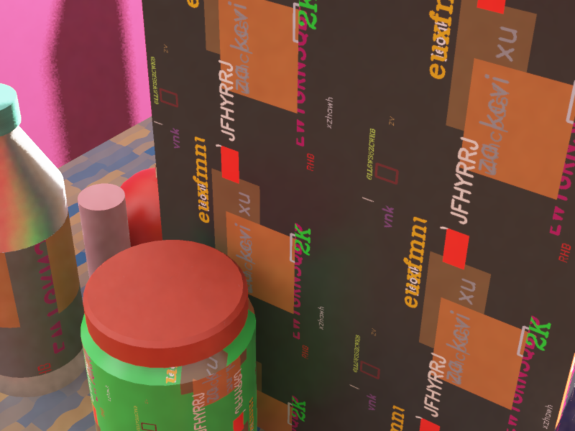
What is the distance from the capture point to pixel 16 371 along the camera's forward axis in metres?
0.501

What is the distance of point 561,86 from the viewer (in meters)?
0.304

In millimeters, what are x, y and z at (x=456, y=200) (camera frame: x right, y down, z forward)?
(62, -5, 350)

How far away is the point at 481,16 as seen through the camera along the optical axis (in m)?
0.307

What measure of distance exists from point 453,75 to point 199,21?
0.109 metres

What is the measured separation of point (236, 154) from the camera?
0.402 m

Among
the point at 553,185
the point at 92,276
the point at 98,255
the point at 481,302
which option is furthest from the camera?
the point at 98,255

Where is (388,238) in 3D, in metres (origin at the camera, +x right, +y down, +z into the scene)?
(0.040, 0.009, 0.378)

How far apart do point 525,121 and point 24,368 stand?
1.000ft

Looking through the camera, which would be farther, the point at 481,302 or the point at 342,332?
the point at 342,332

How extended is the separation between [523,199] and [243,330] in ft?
0.453

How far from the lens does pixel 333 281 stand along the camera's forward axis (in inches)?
16.10

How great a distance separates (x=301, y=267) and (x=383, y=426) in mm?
87

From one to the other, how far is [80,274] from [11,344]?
11.2 centimetres

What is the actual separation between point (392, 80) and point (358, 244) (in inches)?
3.10

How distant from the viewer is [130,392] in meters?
0.393

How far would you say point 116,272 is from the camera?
0.414m

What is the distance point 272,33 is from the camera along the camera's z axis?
14.12 inches

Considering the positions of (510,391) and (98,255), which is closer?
(510,391)

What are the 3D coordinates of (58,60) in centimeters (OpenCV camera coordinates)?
(-26.9, -18.2, 111.9)

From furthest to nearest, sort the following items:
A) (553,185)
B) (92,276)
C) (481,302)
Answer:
(92,276), (481,302), (553,185)

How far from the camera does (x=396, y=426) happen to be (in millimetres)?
434

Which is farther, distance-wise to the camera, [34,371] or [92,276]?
[34,371]
